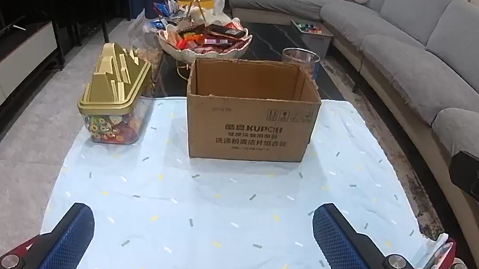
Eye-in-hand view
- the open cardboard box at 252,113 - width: 0.23 m.
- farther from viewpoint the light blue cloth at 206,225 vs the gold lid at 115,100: The gold lid.
